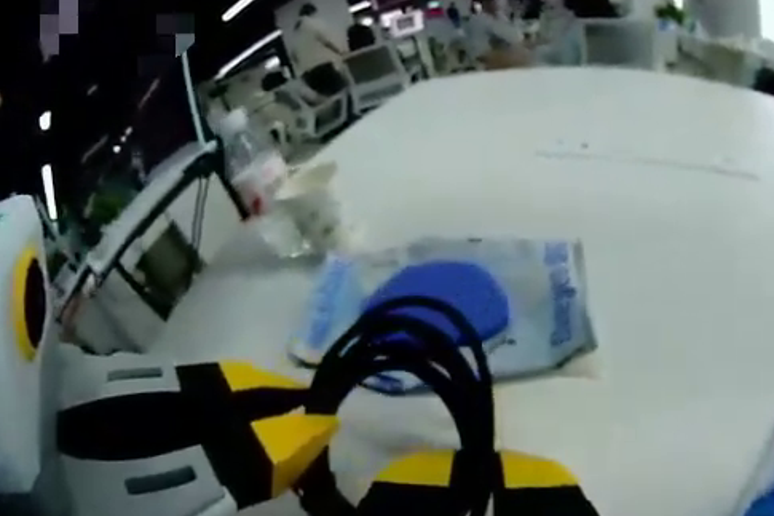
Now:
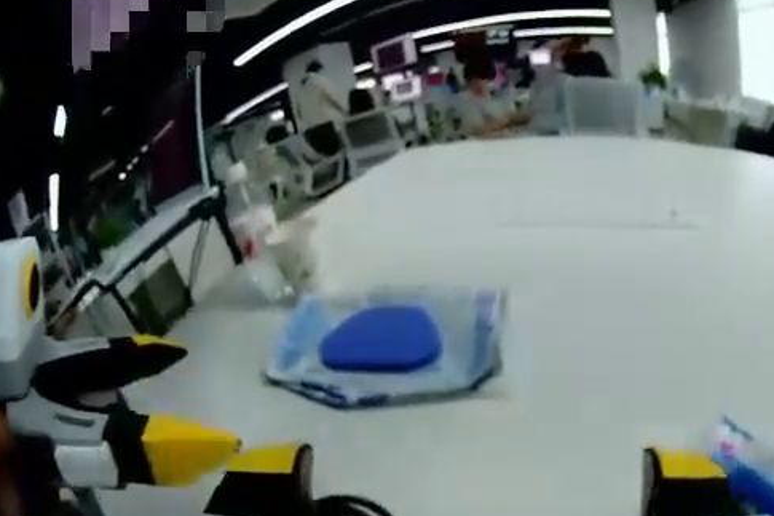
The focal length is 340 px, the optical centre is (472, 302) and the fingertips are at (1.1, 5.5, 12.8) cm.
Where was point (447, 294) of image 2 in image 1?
[506, 248]
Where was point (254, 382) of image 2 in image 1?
[284, 365]
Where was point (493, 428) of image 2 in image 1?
[590, 413]
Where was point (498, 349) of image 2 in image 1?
[586, 318]
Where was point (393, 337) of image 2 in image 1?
[451, 305]
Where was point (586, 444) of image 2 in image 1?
[686, 427]
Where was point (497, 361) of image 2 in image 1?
[587, 334]
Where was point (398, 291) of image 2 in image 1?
[444, 245]
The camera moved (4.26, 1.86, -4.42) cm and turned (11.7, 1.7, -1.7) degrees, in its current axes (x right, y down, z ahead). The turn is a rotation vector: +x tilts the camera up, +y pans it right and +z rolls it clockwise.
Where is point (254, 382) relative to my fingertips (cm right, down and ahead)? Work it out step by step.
Match in image 1: (284, 365)
Lens distortion: too large to triangulate
Depth ≈ 26.8 cm
Right of the camera ≈ -20.7 cm
Down from the camera ≈ 7.6 cm
From the fingertips = (right, down, depth) - fingertips = (-20.7, 7.6, 26.8) - (1.1, 5.5, 12.8) = (-21.8, 2.1, 14.0) cm
Between the fingers? no
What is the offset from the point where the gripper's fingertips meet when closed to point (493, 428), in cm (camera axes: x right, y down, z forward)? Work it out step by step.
Match in image 1: (590, 413)
Lens distortion: too large to triangulate
Depth ≈ 20.6 cm
Right of the camera ≈ 1.4 cm
Down from the camera ≈ 8.1 cm
From the fingertips = (right, down, depth) - fingertips = (1.4, 8.1, 20.6) - (1.1, 5.5, 12.8) = (0.3, 2.6, 7.8) cm
Between the fingers? no
